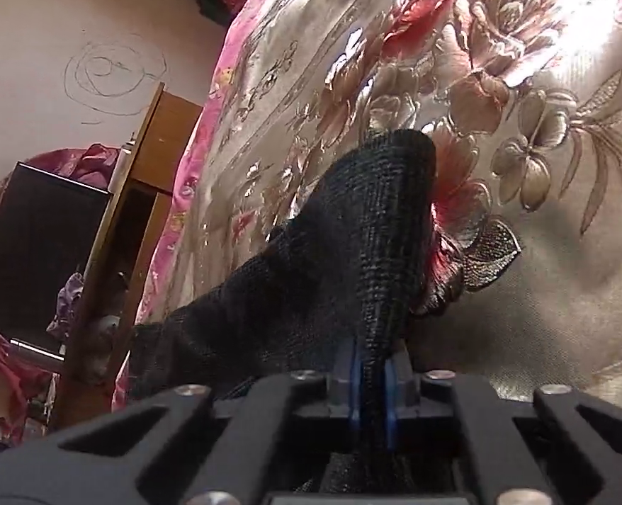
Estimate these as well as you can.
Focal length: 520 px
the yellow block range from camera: Not in view
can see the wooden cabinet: Yes
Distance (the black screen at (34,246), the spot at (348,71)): 6 feet
